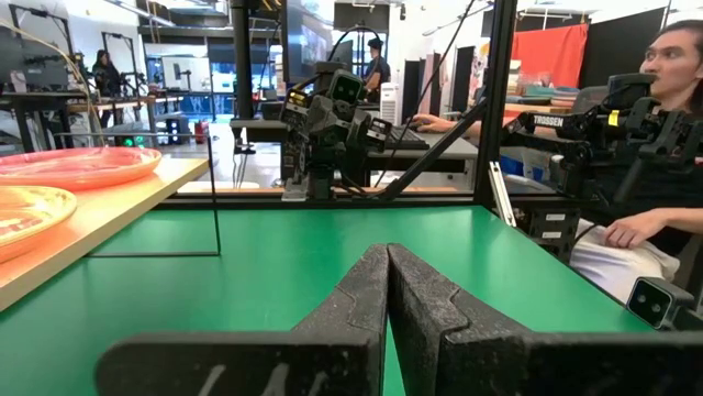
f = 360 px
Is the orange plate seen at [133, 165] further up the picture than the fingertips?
yes
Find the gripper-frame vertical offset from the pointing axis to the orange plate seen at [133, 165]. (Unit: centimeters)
down by 4
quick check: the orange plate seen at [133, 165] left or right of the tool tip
left
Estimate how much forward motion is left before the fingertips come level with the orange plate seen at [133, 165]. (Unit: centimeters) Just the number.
27
